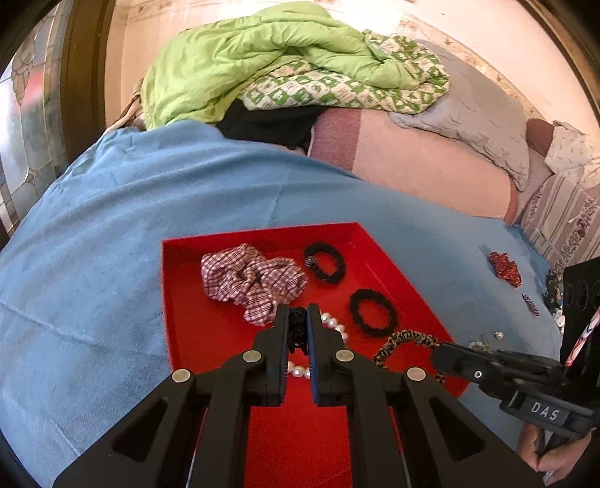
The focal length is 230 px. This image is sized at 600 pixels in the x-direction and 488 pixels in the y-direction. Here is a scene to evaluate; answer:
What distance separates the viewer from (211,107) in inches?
17.01

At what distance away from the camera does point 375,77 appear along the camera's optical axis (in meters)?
0.412

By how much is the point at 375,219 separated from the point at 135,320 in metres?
0.370

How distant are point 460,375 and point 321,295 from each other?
15.4 cm

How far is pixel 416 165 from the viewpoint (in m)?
0.518

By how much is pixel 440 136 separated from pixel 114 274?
75.1 centimetres

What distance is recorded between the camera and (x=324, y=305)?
22.3cm

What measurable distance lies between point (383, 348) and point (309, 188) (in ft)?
1.023

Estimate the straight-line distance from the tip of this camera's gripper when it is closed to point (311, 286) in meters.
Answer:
0.107

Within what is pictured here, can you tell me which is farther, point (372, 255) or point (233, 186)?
point (233, 186)

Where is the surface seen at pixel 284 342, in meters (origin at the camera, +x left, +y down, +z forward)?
(0.006, 0.037, 0.089)

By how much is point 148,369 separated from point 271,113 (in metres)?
0.554

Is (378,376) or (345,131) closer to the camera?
(378,376)

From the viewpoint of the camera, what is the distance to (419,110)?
1.514ft

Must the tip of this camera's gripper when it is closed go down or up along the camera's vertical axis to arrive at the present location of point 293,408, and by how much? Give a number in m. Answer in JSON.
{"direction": "down", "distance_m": 0.082}

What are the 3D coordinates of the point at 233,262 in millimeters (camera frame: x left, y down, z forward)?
(56, 10, 193)

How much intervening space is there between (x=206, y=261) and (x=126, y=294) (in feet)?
0.302

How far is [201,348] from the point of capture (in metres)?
0.159

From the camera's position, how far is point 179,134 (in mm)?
406

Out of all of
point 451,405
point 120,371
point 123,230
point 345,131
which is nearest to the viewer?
point 451,405

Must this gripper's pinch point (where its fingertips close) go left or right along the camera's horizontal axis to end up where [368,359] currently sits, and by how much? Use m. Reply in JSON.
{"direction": "right", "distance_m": 0.026}

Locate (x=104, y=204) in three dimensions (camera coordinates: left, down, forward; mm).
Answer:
(271, -66, 232)

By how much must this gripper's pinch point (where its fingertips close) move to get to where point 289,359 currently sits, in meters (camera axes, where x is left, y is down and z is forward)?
(0.007, 0.053, 0.043)

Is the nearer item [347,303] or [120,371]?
[120,371]

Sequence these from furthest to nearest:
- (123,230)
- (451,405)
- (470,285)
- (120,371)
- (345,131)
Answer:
(345,131) > (470,285) > (123,230) > (120,371) > (451,405)

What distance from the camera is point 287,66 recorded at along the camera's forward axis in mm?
444

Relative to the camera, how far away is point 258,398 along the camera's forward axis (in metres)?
0.065
